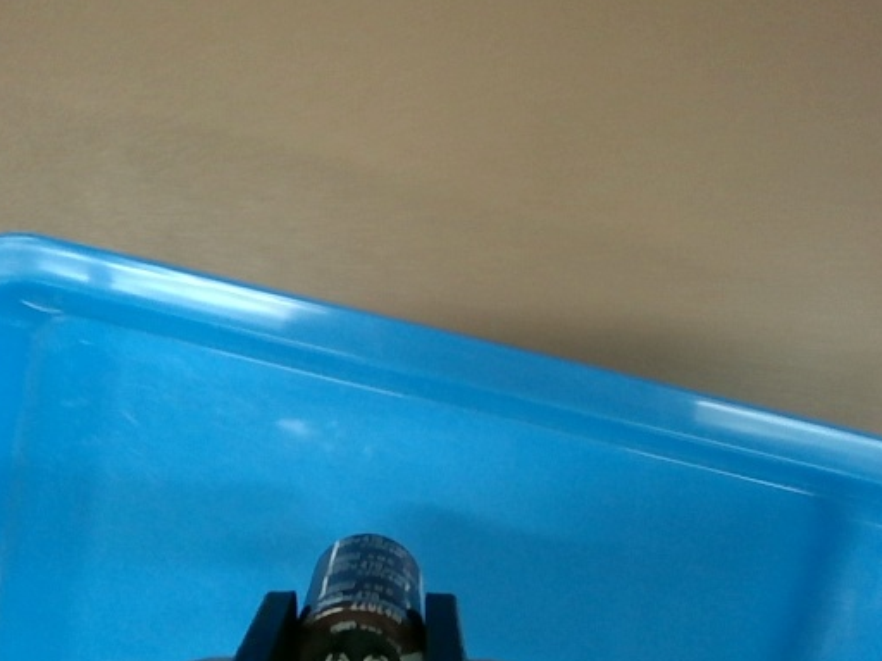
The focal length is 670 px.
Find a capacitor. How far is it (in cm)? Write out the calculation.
Pixel: (362, 629)
Opposite edges: (301, 628), (425, 633)
Span in the image = sqrt((425 - 301)**2 + (633 - 628)**2) = 124 px
Actual span ~ 2.7 cm
Depth = focal length * actual span / span in the image = 670 * 2.7 / 124 = 14.6 cm
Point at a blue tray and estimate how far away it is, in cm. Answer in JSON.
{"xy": [136, 444], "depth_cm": 22.8}
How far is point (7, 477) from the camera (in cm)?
22.6
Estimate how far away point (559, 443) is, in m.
0.226
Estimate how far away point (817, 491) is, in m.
0.224
